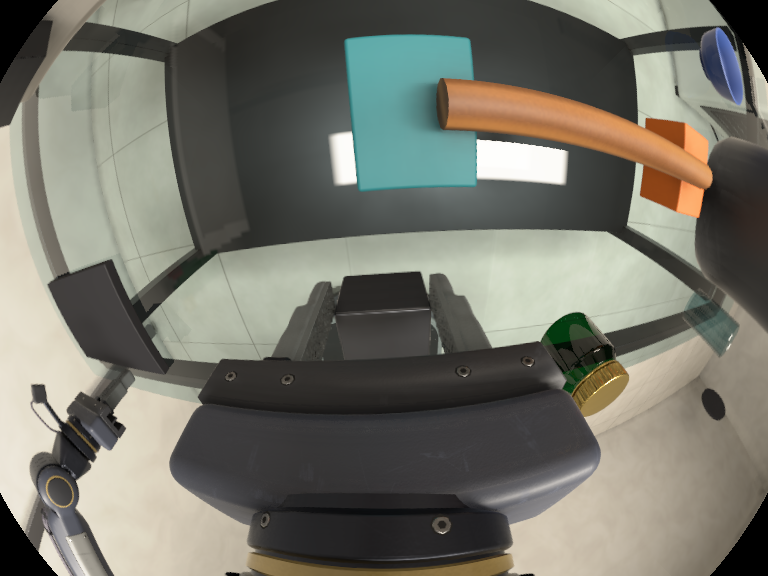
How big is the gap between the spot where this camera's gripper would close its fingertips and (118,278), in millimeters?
309

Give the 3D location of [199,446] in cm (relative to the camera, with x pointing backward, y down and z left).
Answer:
(-4.6, 4.0, 4.6)

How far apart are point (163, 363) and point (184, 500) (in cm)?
198.1

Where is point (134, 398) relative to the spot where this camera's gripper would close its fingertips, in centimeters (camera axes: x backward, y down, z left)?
(-79.5, 66.0, 149.3)

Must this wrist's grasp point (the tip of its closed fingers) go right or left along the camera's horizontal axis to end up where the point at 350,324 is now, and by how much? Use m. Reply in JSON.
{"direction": "left", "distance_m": 0.019}

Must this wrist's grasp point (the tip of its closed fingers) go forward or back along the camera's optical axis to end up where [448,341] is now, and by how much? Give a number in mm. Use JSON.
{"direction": "back", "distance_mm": 52}

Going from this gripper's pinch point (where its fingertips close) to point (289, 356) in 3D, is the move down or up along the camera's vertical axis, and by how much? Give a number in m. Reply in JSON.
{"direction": "down", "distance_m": 0.025}

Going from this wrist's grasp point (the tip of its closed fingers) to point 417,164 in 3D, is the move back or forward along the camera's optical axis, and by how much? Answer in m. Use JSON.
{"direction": "back", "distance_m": 0.050}

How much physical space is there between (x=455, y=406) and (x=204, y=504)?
8.166 ft

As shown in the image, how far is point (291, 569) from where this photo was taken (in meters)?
0.022

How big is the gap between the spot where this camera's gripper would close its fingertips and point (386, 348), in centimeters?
3.9

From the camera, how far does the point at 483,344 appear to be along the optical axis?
9.6 cm

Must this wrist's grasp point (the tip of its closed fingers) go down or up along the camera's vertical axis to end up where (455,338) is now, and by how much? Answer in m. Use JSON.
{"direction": "down", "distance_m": 0.018}

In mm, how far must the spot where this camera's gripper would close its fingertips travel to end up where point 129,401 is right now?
1798

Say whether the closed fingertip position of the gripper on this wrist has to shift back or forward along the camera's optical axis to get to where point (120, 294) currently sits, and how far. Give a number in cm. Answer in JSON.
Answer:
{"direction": "forward", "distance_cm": 3.2}

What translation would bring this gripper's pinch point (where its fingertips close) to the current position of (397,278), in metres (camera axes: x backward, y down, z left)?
(-0.025, -0.009, -0.012)

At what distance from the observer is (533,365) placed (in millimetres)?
66

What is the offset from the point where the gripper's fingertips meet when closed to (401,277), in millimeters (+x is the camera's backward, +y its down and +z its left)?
(-26, -10, -15)

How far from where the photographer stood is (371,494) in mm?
36

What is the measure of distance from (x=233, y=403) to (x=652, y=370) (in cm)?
347.4
